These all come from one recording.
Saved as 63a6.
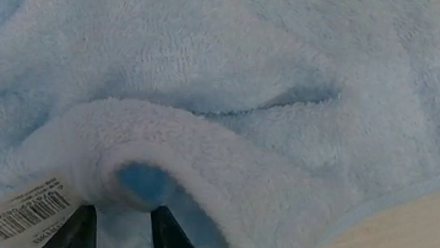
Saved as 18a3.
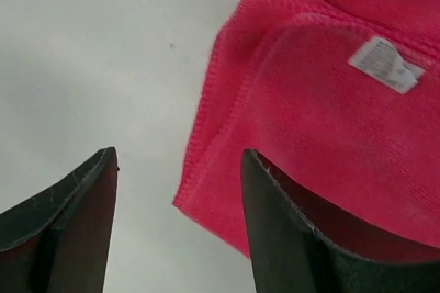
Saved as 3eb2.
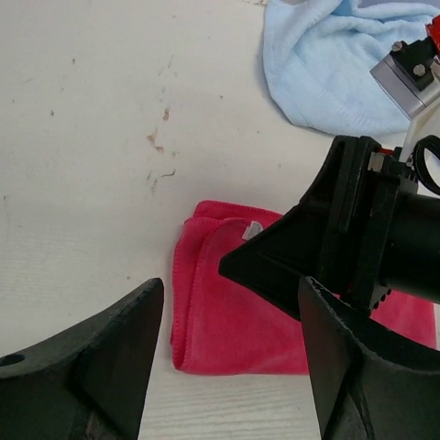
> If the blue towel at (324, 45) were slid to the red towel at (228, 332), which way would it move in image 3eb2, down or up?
down
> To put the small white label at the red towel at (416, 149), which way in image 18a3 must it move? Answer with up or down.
down
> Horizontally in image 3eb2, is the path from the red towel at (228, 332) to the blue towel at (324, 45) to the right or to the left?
right
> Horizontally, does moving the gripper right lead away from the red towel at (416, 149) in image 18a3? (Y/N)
N
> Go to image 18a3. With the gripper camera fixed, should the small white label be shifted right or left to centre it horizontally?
left
